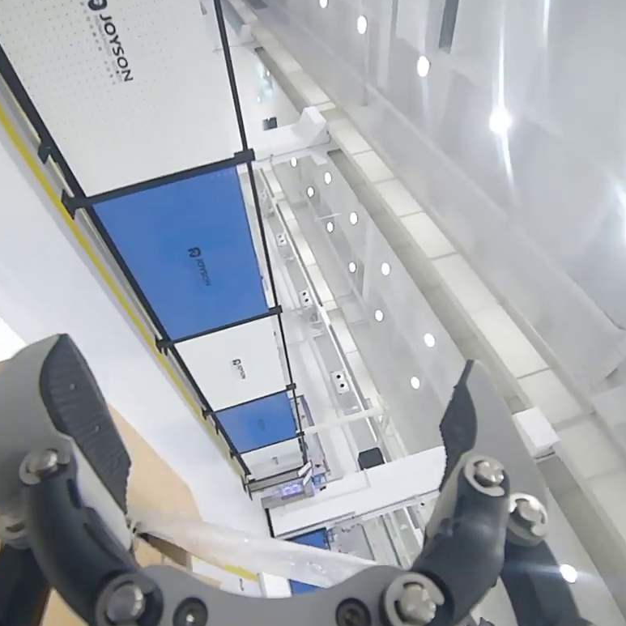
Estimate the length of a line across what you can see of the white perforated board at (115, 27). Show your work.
Actual size ≈ 90.5 cm
Opposite edges: (10, 59), (198, 2)
Size in the image = √((198 − 10)² + (59 − 2)²) = 196 px
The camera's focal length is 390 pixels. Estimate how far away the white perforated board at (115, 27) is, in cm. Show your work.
Depth = focal length × actual size ÷ size in the image = 390 × 90.5 ÷ 196 = 180.1 cm
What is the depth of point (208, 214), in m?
2.510
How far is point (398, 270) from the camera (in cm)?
710.0
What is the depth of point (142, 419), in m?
2.528
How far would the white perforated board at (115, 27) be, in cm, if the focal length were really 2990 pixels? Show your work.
Depth = focal length × actual size ÷ size in the image = 2990 × 90.5 ÷ 196 = 1380.6 cm
